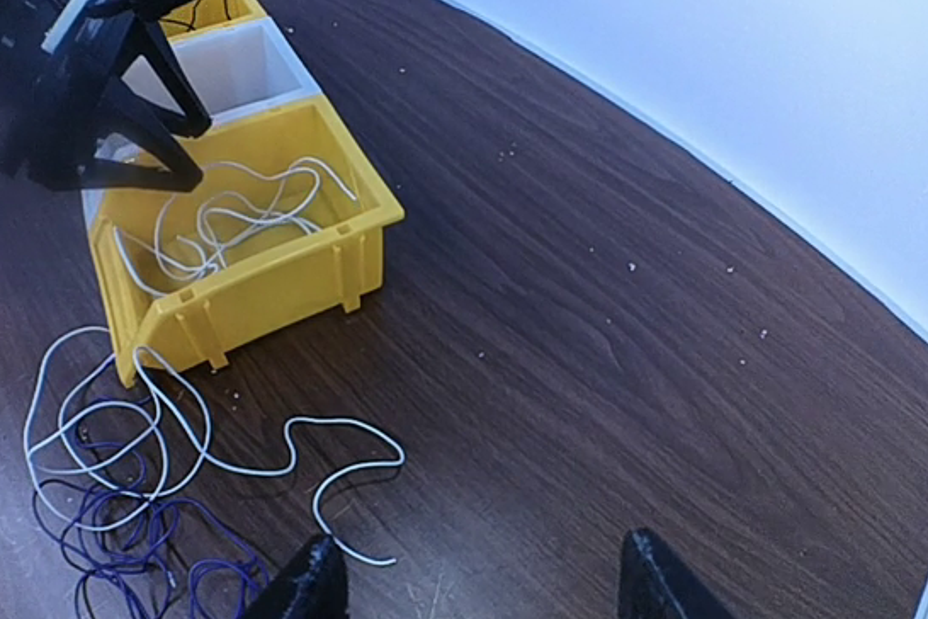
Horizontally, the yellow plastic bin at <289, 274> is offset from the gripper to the left.
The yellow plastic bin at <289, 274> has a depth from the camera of 29.3 centimeters.
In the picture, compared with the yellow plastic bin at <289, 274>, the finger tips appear lower.
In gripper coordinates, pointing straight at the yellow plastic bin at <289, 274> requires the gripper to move down.
